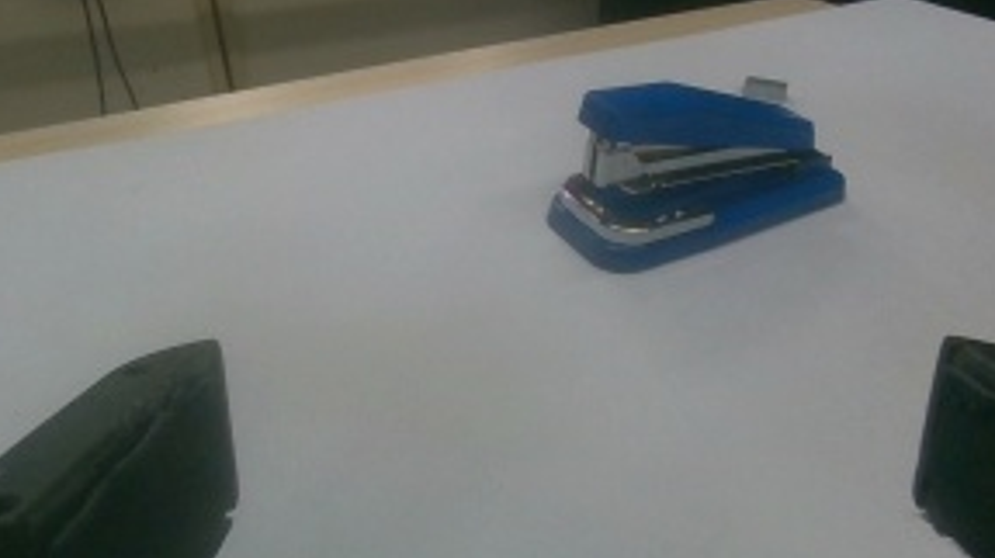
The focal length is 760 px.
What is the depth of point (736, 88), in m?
0.451
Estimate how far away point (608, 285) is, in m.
0.289
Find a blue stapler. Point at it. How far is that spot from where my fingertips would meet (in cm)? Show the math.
Where the fingertips would meet: pixel (560, 372), depth ≈ 11.4 cm
Blue stapler: pixel (708, 168), depth ≈ 31.2 cm
Ahead = object depth − fingertip depth = 31.2 − 11.4 = 19.8 cm
Right of the fingertips ≈ 7.8 cm
Down from the fingertips ≈ -7.2 cm
Total distance = √(ahead² + right² + down²) = √(19.8² + 7.8² + (-7.2)²) = 22.5 cm
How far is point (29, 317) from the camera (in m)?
0.271
